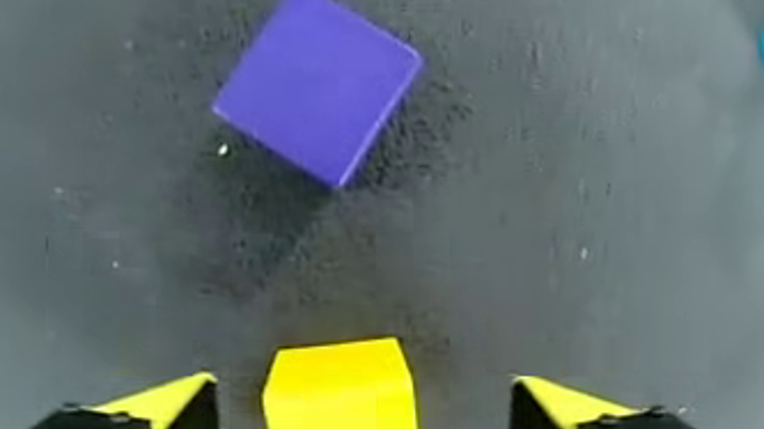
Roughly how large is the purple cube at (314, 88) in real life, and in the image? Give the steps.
Physical size ≈ 3.1 cm
Opposite edges: (274, 152), (361, 15)
Size in pixels = sqrt((361 - 274)^2 + (152 - 15)^2) = 162 px
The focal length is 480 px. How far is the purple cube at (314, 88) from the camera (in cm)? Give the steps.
Depth = focal length * physical size / size in pixels = 480 * 3.1 / 162 = 9.2 cm
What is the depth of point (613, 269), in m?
0.12
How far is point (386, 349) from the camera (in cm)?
11.3
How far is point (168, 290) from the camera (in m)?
0.12
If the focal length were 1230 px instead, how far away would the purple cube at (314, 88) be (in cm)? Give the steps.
Depth = focal length * physical size / size in pixels = 1230 * 3.1 / 162 = 23.5 cm
